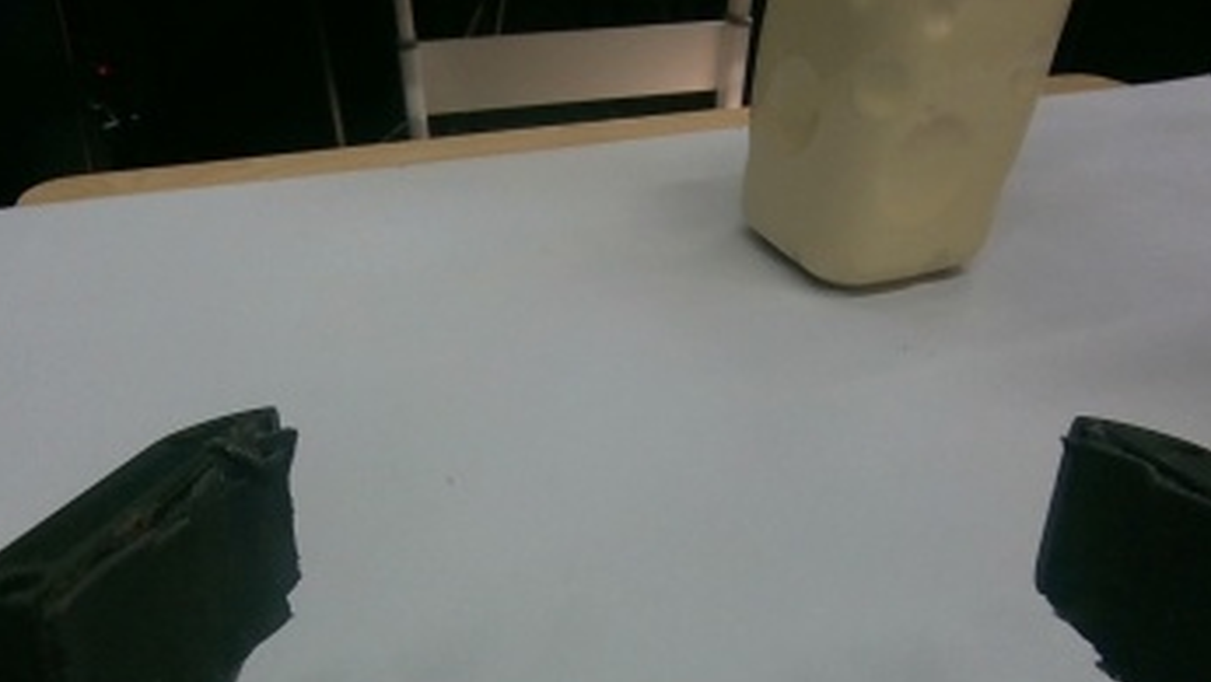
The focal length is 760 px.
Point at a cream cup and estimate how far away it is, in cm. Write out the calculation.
Position in the image: (887, 134)
Opposite edges: (750, 139), (1023, 139)
Apparent size = 1023 − 750 = 273 px
Actual size ≈ 9.9 cm
Distance = focal length × actual size / apparent size = 760 × 9.9 / 273 = 27.6 cm
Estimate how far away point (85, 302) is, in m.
0.29
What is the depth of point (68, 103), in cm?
111.5
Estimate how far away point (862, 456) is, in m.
0.22
